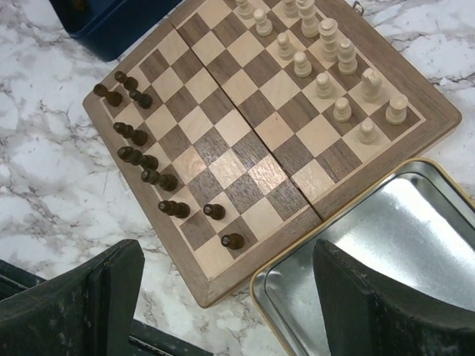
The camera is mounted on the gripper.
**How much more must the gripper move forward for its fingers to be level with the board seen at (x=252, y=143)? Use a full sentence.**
The gripper's remaining advance to be level with the board seen at (x=252, y=143) is 19.0 cm.

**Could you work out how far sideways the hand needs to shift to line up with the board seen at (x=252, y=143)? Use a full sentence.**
The lateral move that lines the hand up with the board seen at (x=252, y=143) is 1.9 cm to the right.

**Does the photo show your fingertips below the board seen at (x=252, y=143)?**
Yes.

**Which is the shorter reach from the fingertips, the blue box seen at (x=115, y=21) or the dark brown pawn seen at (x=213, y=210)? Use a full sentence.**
Of the blue box seen at (x=115, y=21) and the dark brown pawn seen at (x=213, y=210), the manipulator's fingertips sit nearer to the dark brown pawn.

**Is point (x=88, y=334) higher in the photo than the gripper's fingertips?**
No.

